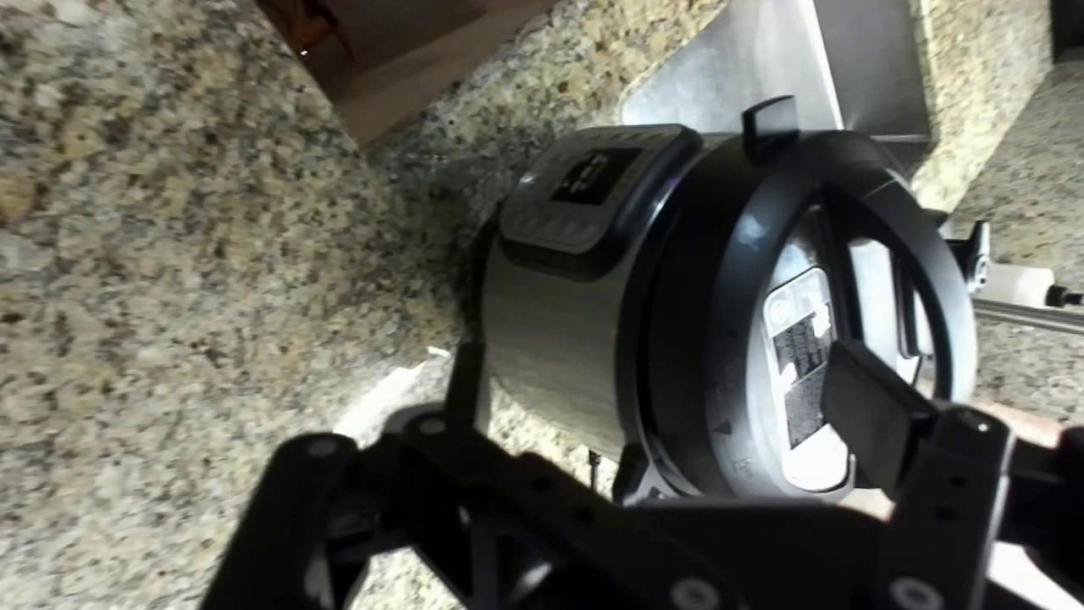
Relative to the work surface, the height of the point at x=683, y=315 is 21 cm.
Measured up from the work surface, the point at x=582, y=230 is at 14 cm.
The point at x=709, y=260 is 22 cm above the work surface.
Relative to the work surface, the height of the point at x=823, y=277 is 23 cm.
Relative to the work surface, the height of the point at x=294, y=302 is 0 cm.
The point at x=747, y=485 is 24 cm above the work surface.
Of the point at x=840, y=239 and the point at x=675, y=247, the point at x=675, y=247 is lower.
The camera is 40 cm above the work surface.
